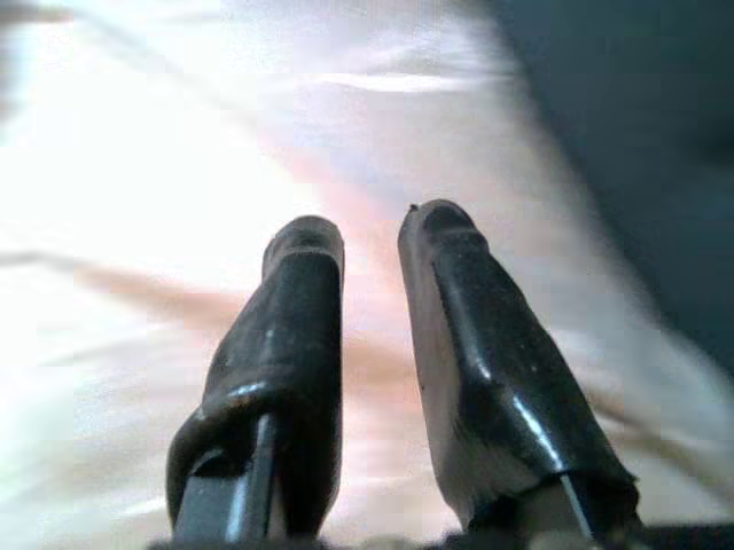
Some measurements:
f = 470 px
The spot at pixel (87,361) sits 0.19m from the camera.
The z-distance from the camera to the spot at pixel (329,94) is 0.28m.
The image puts the spot at pixel (104,354) at a depth of 0.19m.
Comparing how far the spot at pixel (450,312) and the spot at pixel (193,109) are from the camera, the nearer is the spot at pixel (450,312).
From the viewpoint of this photo, the spot at pixel (180,104) is 0.28m away.
